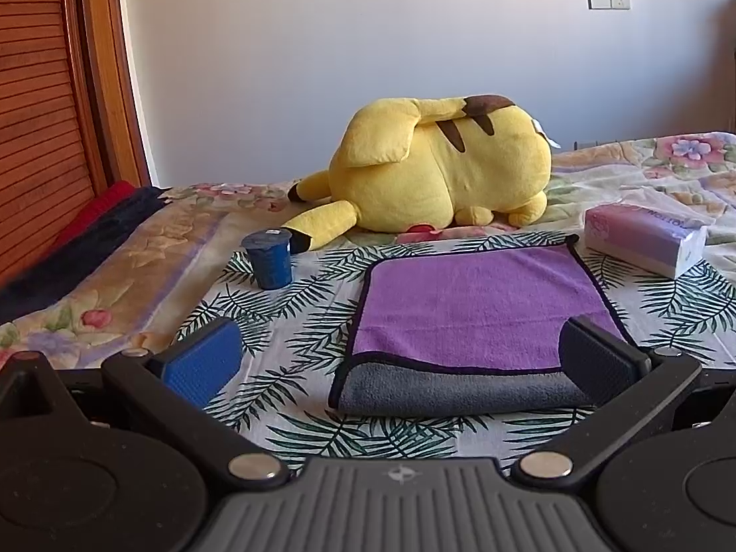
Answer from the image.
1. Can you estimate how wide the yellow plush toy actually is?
219 millimetres.
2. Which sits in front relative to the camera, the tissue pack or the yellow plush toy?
The tissue pack.
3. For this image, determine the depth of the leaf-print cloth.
560 millimetres.
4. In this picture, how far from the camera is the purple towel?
527 millimetres.
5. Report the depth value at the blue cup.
605 millimetres.
